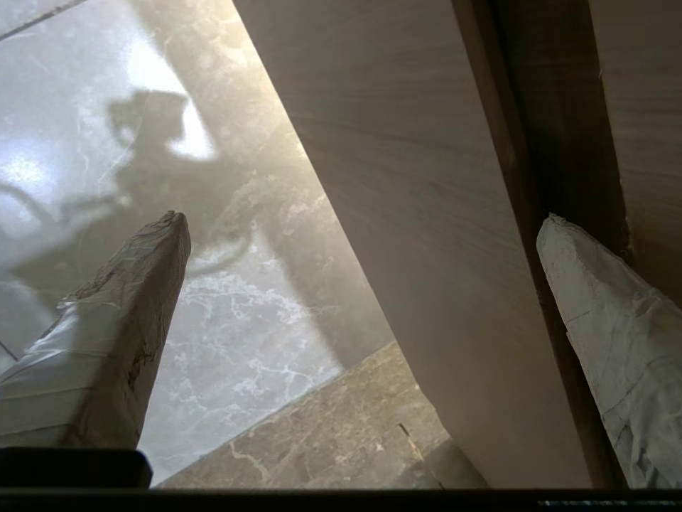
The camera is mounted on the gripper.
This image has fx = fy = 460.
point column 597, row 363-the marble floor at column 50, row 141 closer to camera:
point column 597, row 363
